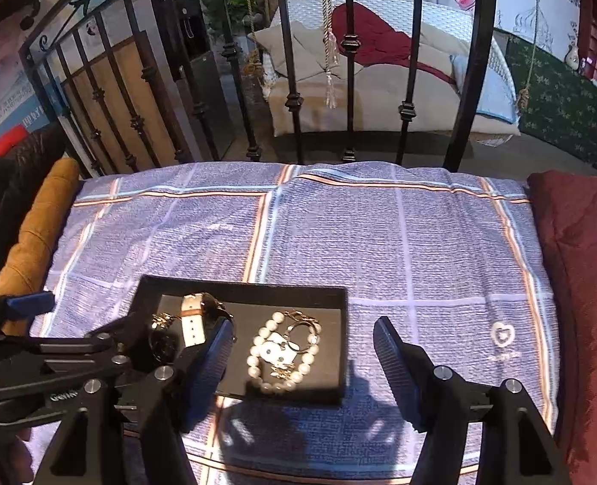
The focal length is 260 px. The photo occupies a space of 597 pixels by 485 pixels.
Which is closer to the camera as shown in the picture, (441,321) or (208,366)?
(208,366)

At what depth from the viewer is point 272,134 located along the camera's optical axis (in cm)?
135.5

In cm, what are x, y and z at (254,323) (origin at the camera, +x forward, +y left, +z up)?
(23.3, 4.1, -7.4)

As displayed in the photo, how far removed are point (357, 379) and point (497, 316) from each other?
0.153 metres

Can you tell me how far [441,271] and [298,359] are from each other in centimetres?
16.8

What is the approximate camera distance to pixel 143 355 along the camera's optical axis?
0.214 m

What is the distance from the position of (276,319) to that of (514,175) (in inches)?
60.72

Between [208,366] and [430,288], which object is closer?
[208,366]

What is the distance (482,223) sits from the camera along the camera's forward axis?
0.864 feet

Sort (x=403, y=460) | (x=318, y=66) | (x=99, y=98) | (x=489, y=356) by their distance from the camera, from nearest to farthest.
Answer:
(x=403, y=460), (x=489, y=356), (x=99, y=98), (x=318, y=66)

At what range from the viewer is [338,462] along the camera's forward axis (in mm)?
150

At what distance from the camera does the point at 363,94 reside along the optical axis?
84.1 centimetres

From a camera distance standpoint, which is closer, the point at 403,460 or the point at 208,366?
the point at 208,366

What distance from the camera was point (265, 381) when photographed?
0.197m

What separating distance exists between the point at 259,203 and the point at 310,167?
122 millimetres

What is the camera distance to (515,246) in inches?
9.32

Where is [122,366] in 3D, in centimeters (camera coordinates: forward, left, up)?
(8.7, 7.8, -5.4)

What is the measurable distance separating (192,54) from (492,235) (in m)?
1.253

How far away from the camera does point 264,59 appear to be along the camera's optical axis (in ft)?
2.985

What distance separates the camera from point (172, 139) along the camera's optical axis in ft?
2.009

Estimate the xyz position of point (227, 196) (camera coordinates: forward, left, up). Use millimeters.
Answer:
(338, 95, 61)

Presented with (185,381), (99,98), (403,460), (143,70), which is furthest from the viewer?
(99,98)

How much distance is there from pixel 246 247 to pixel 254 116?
4.827 ft
